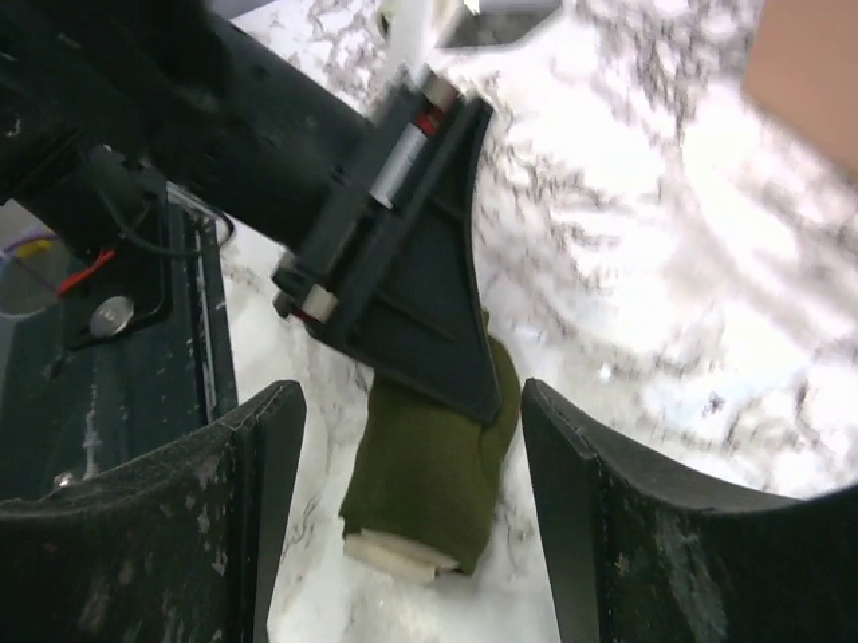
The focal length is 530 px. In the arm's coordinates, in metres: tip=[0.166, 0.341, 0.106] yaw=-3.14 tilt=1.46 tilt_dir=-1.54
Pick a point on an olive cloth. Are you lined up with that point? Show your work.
Olive cloth: at (424, 485)
Where the gripper would land, going straight down: (454, 462)
Gap right in the image ≈ -0.011 m
Gap up in the image ≈ -0.009 m
Image right, in the arm's axes = (cos(yaw), sin(yaw)) = (cos(-3.14), sin(-3.14)) = (-1.000, -0.002)
Image up, in the arm's axes = (-sin(yaw), cos(yaw)) = (0.002, -1.000)
Move = gap right × image right + gap up × image up = -0.011 × (-1.000, -0.002) + (-0.009) × (0.002, -1.000) = (0.011, 0.009) m
New position = tip + move = (0.166, 0.341) + (0.011, 0.009) = (0.177, 0.350) m
Distance to move = √(0.011² + 0.009²) = 0.014 m
Lined up (within 0.02 m)? 0.014 < 0.02, so yes
